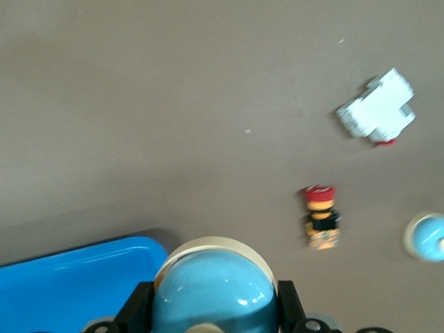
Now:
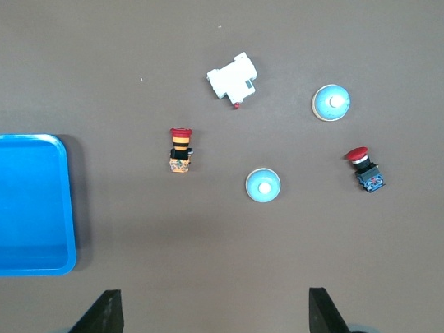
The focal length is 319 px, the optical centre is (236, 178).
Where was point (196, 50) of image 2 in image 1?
[314, 78]
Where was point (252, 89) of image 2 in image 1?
[410, 116]
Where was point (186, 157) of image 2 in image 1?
[333, 226]
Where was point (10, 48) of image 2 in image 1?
[53, 127]
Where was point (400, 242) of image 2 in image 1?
out of view
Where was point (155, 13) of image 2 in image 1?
[251, 38]
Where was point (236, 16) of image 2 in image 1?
[360, 23]
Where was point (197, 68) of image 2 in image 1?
[319, 102]
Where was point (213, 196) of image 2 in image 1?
[366, 265]
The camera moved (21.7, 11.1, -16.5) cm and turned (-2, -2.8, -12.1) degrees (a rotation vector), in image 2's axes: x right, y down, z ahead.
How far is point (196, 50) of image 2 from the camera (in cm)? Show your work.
In image 1: (314, 78)
Lens distortion: small
With the camera's turn undone = (314, 78) rotated by (2, 2.8, 12.1) degrees = (353, 85)
Disparity in x = 353 − 196 = 157 px
Pixels from centre = 353 − 236 = 117 px
Depth = (focal length × move right − pixels from centre × move ahead) ÷ disparity = (319 × 21.7 − 117 × (-16.5)) ÷ 157 = (6922.3 − (-1930.5)) ÷ 157 = 8852.8 ÷ 157 = 56.4 cm
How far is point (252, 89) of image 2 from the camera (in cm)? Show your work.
In image 1: (410, 116)
Lens distortion: small
With the camera's turn undone = (410, 116) rotated by (2, 2.8, 12.1) degrees = (443, 143)
Disparity in x = 443 − 252 = 191 px
Pixels from centre = 443 − 236 = 207 px
Depth = (focal length × move right − pixels from centre × move ahead) ÷ disparity = (319 × 21.7 − 207 × (-16.5)) ÷ 191 = (6922.3 − (-3415.5)) ÷ 191 = 10337.8 ÷ 191 = 54.1 cm
